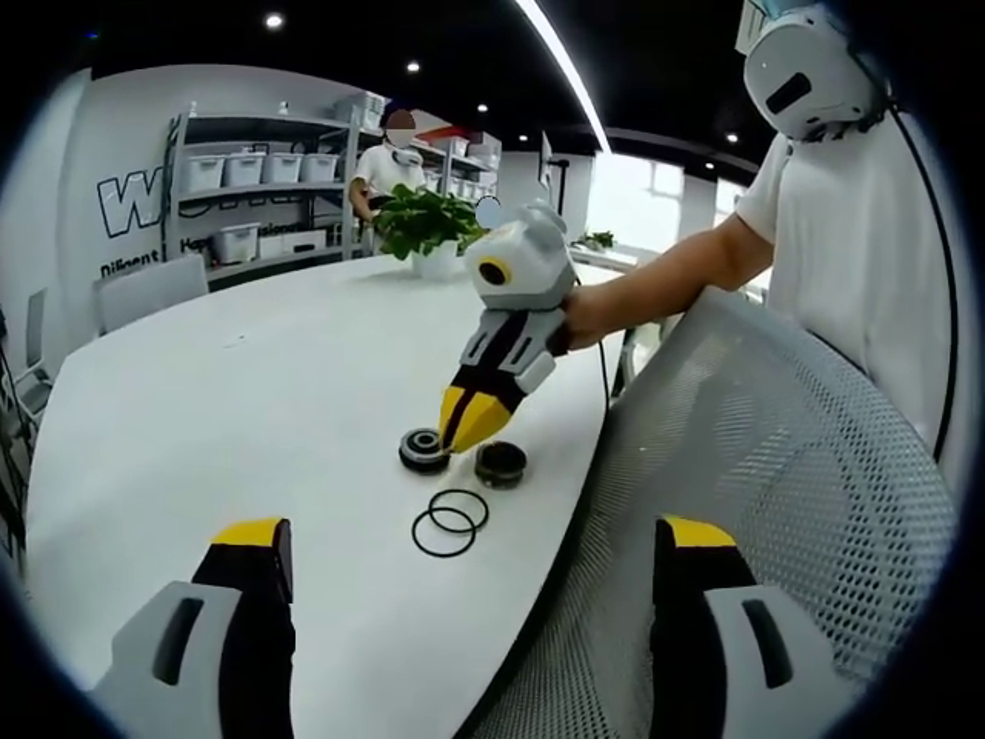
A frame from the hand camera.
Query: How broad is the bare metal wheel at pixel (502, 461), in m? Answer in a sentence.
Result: The breadth of the bare metal wheel at pixel (502, 461) is about 0.040 m.
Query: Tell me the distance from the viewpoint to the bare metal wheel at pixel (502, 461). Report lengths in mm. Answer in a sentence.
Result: From the viewpoint of this photo, the bare metal wheel at pixel (502, 461) is 260 mm away.
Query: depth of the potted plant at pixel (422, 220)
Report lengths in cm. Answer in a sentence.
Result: The potted plant at pixel (422, 220) appears at a camera distance of 87.8 cm.
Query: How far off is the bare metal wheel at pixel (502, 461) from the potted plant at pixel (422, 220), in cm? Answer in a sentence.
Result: The Euclidean distance from the potted plant at pixel (422, 220) to the bare metal wheel at pixel (502, 461) measures 84.0 cm.
